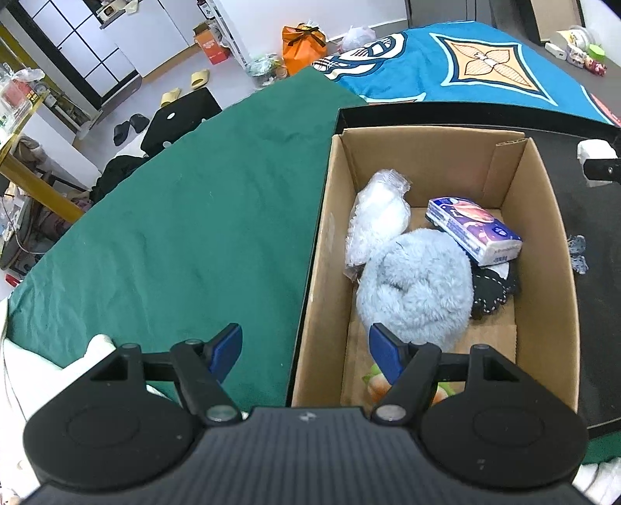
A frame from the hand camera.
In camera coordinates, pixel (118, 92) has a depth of 213.3 centimeters.
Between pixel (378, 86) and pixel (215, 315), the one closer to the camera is pixel (215, 315).
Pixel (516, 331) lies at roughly 17.6 centimeters from the camera.
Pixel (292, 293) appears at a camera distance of 27.4 centimeters.
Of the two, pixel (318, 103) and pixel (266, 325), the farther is pixel (318, 103).
